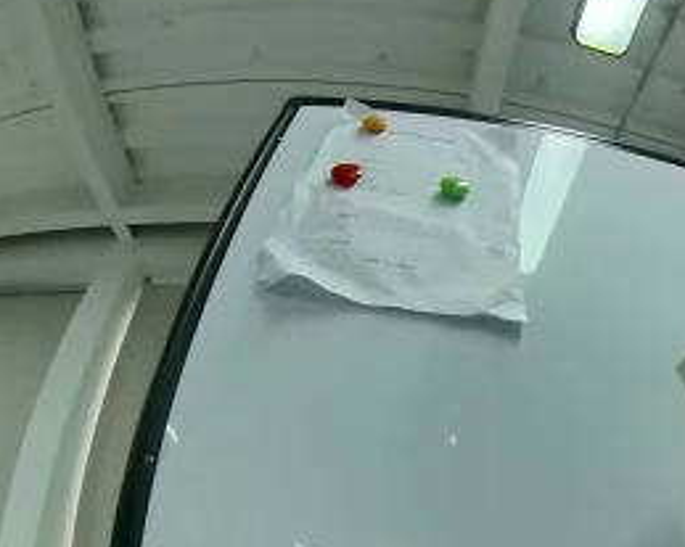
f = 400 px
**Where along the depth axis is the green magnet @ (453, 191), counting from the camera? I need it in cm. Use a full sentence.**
The green magnet @ (453, 191) is at a depth of 37.7 cm.

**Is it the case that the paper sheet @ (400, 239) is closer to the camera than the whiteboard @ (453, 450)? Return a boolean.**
false

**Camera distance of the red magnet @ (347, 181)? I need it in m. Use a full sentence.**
The red magnet @ (347, 181) appears at a camera distance of 0.399 m.

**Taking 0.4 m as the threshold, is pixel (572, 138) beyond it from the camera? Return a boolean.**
true

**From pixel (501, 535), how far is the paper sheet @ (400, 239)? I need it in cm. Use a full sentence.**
The straight-line distance between pixel (501, 535) and the paper sheet @ (400, 239) is 24.2 cm.

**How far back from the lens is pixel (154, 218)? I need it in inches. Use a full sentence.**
Pixel (154, 218) appears at a camera distance of 84.4 in.

